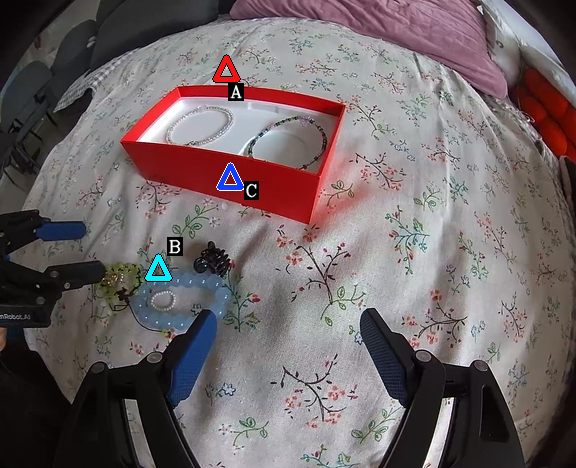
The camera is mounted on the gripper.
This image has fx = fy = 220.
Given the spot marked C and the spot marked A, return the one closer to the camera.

The spot marked C

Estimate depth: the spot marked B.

157 millimeters

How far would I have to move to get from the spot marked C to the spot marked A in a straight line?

264 millimeters

